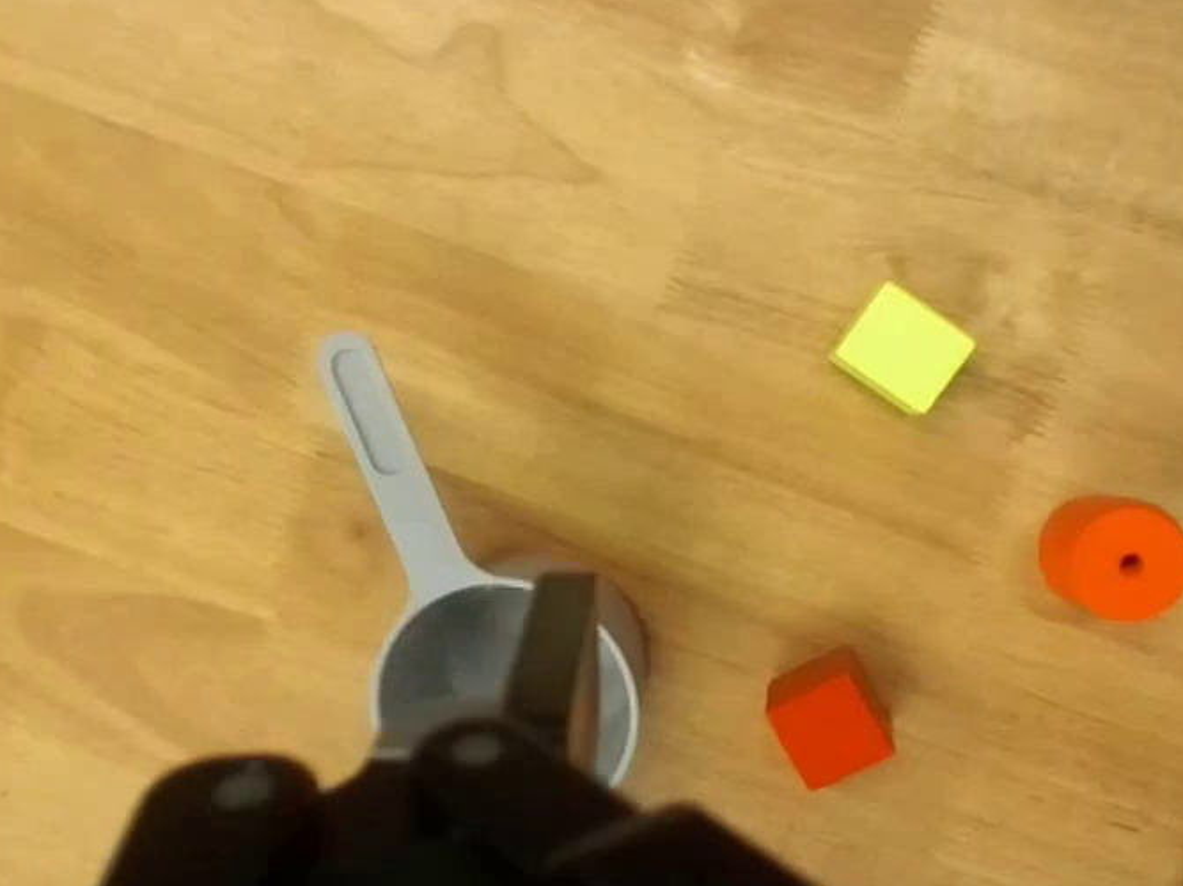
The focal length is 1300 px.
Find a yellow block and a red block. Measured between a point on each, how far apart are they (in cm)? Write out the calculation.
Yellow block: at (901, 349), depth ≈ 40.3 cm
Red block: at (823, 707), depth ≈ 42.7 cm
Difference across the image ≈ 11.8 cm
Depth difference = 42.7 − 40.3 = 2.4 cm
Distance = √(difference across the image² + depth difference²) = √(11.8² + 2.4²) = 12.0 cm
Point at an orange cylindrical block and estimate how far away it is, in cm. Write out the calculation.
Position in the image: (1114, 544)
Opposite edges: (1114, 497), (1114, 619)
Apparent size = 619 − 497 = 122 px
Real size ≈ 3.8 cm
Distance = focal length × real size / apparent size = 1300 × 3.8 / 122 = 40.5 cm
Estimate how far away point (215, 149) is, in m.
0.445
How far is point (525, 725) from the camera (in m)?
0.123
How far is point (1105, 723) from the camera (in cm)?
44.8
